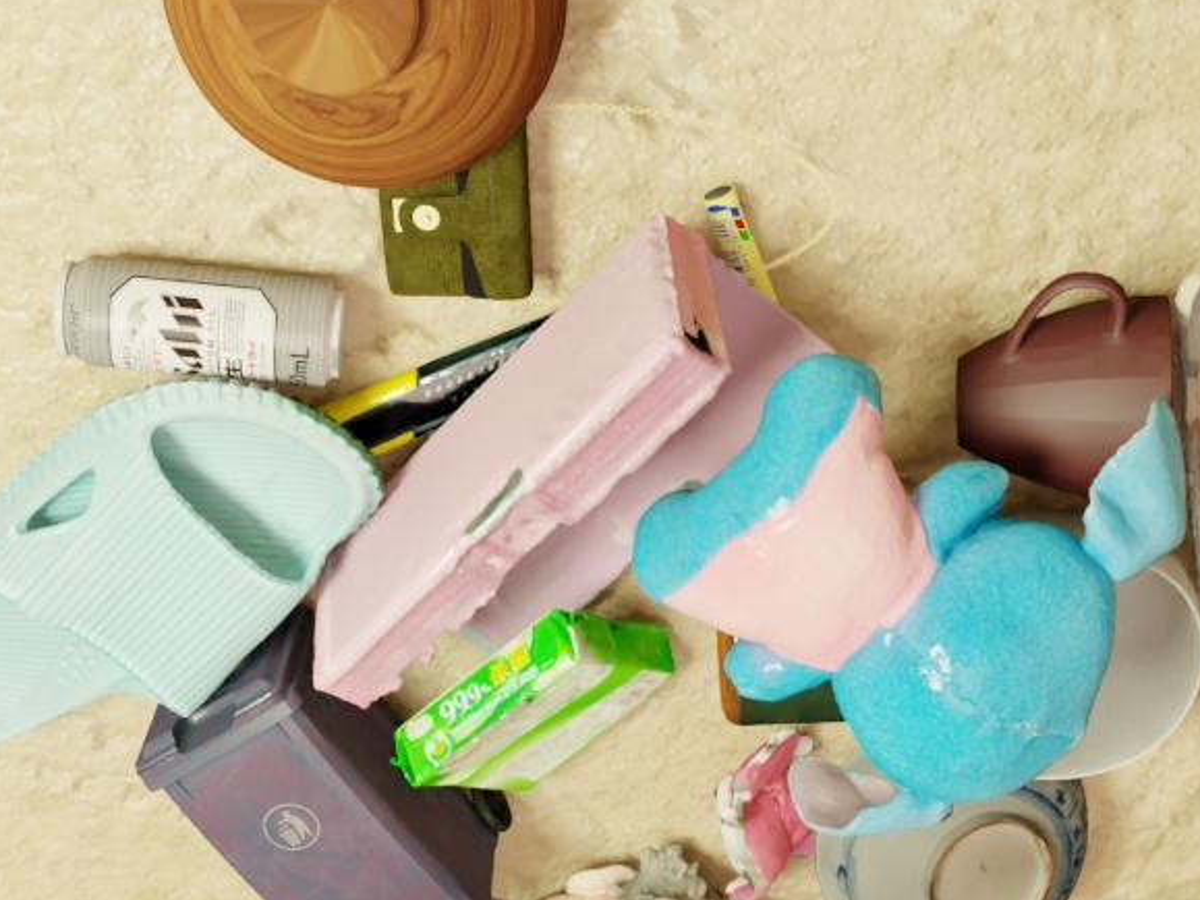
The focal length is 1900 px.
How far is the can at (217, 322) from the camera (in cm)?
75.9
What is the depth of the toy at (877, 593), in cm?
75.3
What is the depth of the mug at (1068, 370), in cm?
79.9
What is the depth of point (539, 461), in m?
0.743
